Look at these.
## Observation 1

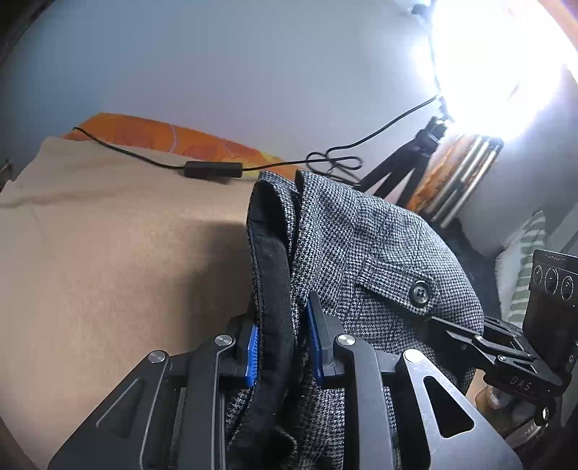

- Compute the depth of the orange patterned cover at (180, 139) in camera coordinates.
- about 26.1 centimeters
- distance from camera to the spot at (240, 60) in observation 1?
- about 21.7 centimeters
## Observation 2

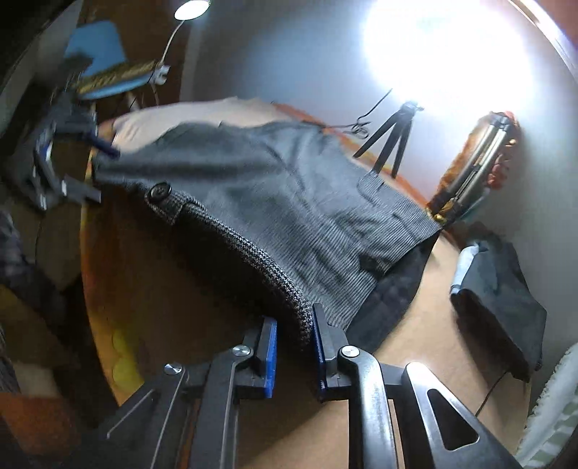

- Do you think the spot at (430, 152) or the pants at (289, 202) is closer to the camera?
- the pants at (289, 202)
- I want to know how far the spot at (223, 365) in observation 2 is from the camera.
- about 6.7 centimeters
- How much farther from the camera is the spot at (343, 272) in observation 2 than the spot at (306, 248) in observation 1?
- 10.1 centimeters
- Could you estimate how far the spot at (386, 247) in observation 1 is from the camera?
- about 14.1 centimeters
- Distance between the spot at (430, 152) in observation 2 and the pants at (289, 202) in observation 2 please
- about 42.4 centimeters
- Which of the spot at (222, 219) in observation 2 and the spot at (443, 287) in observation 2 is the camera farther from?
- the spot at (443, 287) in observation 2
